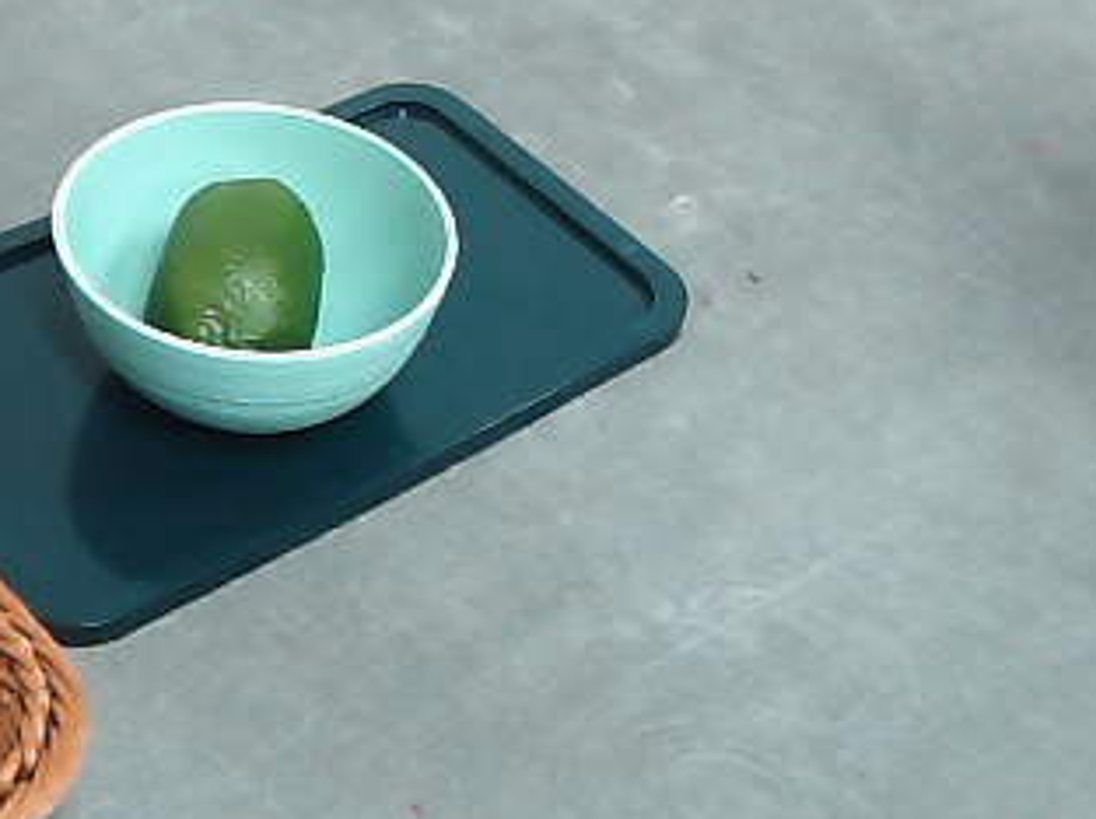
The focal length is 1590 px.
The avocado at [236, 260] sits 47.4cm from the camera.
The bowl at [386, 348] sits 46.0cm from the camera.
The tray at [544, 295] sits 54.5cm from the camera.
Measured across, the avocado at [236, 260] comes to 5.0cm.
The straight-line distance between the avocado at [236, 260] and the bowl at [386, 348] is 5.5cm.
